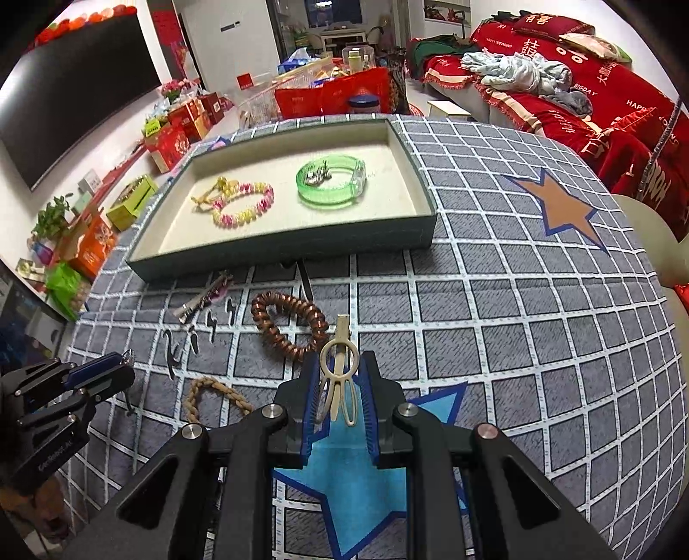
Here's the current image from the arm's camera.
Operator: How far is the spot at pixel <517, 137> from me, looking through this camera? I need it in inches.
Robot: about 12.4 inches
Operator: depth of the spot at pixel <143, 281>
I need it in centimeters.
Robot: about 23.4 centimeters
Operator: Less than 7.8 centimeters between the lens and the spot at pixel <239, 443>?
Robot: yes
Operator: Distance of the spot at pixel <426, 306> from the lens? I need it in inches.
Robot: about 7.1 inches
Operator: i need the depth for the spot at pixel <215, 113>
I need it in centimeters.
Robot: about 212.1 centimeters
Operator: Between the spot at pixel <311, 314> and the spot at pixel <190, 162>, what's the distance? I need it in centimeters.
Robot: about 32.2 centimeters
